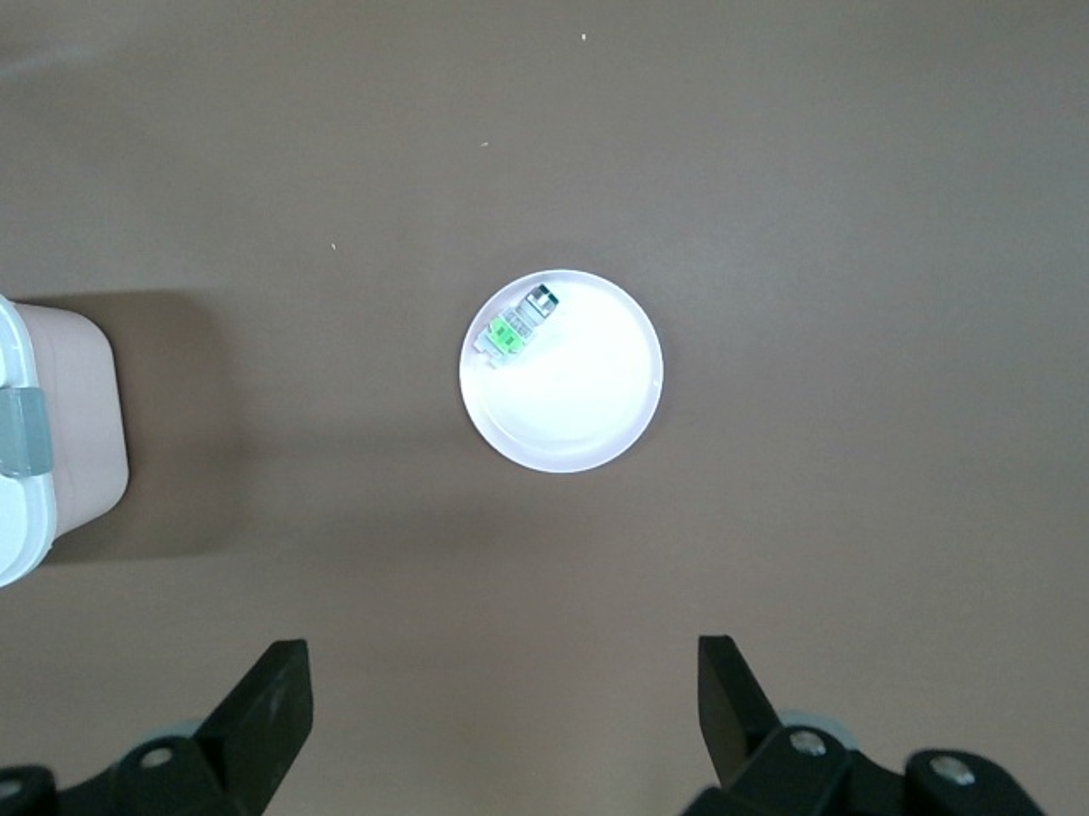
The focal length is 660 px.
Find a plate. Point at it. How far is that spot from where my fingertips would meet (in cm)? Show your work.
Where the fingertips would meet: pixel (505, 650), depth ≈ 16.4 cm
Plate: pixel (572, 400), depth ≈ 61.4 cm
Ahead = object depth - fingertip depth = 61.4 - 16.4 = 45.0 cm
Right of the fingertips ≈ 3.3 cm
Down from the fingertips ≈ -6.9 cm
Straight-line distance = sqrt(ahead^2 + right^2 + down^2) = sqrt(45.0^2 + 3.3^2 + (-6.9)^2) = 45.6 cm
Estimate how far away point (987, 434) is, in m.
0.611
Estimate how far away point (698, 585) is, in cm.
63.4
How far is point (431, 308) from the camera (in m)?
0.611
